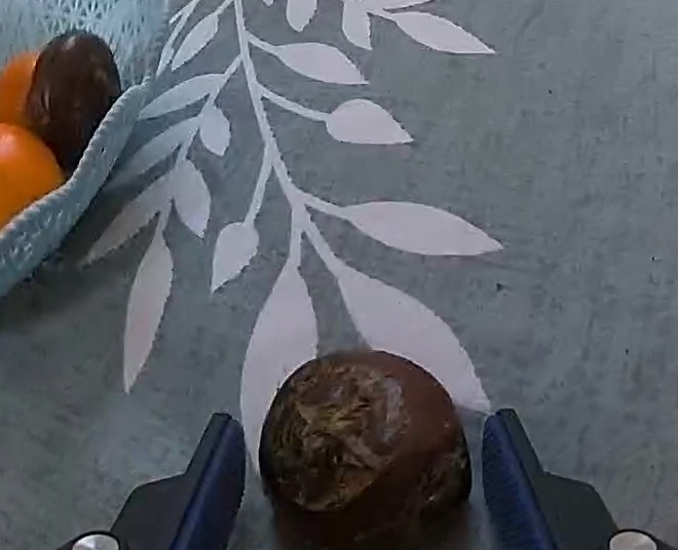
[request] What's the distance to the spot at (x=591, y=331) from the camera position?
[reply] 134 millimetres
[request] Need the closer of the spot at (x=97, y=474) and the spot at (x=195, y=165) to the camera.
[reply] The spot at (x=97, y=474)
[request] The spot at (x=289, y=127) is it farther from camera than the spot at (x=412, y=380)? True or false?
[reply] True
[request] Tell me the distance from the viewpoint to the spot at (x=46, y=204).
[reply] 138 millimetres
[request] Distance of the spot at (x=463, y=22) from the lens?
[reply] 210 millimetres
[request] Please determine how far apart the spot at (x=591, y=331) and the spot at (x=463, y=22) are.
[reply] 129 millimetres
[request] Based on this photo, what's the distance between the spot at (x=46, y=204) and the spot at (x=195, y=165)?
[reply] 66 millimetres
